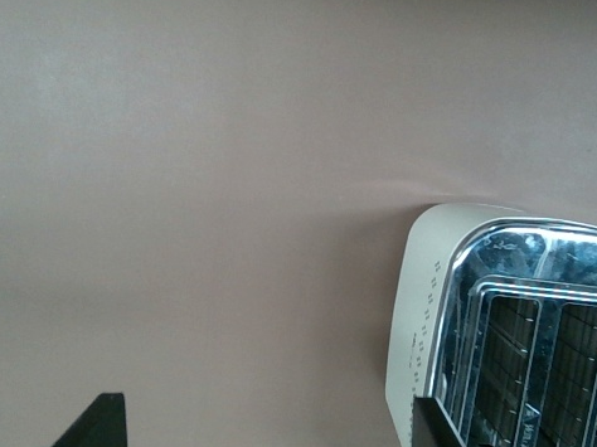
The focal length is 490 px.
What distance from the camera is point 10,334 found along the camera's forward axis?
543 mm

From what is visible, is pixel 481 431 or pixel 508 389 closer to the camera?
pixel 508 389

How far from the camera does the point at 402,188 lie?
1.692 feet

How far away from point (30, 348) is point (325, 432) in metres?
0.345

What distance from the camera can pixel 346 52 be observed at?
50.1cm

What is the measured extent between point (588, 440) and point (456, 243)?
0.185 m

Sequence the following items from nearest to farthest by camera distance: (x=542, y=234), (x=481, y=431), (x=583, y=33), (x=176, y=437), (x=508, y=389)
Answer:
1. (x=542, y=234)
2. (x=508, y=389)
3. (x=481, y=431)
4. (x=583, y=33)
5. (x=176, y=437)

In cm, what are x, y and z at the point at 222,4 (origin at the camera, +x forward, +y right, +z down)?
(49.8, -7.8, -22.3)

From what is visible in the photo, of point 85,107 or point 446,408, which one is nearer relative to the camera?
point 446,408

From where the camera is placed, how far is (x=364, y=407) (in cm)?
54.5

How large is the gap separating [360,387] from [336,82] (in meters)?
0.333

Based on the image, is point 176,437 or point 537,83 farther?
point 176,437

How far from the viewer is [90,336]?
1.778ft

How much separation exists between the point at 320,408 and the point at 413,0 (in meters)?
0.448

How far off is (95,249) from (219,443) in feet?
0.853

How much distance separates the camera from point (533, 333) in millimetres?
349

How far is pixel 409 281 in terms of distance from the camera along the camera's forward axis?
46.1 cm

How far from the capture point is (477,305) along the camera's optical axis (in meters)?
0.346

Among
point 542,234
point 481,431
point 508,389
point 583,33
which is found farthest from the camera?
point 583,33

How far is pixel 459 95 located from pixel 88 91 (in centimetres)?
38.5

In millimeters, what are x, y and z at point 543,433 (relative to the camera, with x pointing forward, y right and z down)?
(403, 207, 178)

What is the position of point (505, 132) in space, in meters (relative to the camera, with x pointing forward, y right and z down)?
(0.507, 0.217, -0.095)

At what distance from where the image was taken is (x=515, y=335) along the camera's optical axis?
36.8 centimetres
